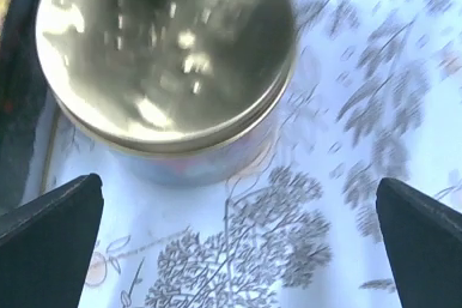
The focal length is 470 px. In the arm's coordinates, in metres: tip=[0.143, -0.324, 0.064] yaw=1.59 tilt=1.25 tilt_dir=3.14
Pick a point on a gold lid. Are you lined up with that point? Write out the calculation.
Gold lid: at (165, 22)
Going straight down, the gripper lands at: (233, 216)
Offset right in the picture ≈ -0.024 m
Offset up in the picture ≈ 0.047 m
Picture right, in the arm's axes = (cos(yaw), sin(yaw)) = (cos(1.59), sin(1.59)) = (-0.019, 1.000)
Picture up, in the arm's axes = (-sin(yaw), cos(yaw)) = (-1.000, -0.019)
Move = offset right × picture right + offset up × picture up = -0.024 × (-0.019, 1.000) + 0.047 × (-1.000, -0.019) = (-0.047, -0.025) m
Target = tip + move = (0.143, -0.324) + (-0.047, -0.025) = (0.096, -0.349) m
Length of the move = √((-0.047)² + (-0.025)²) = 0.053 m
Lined up (within 0.02 m)? 0.053 ≥ 0.02, so no
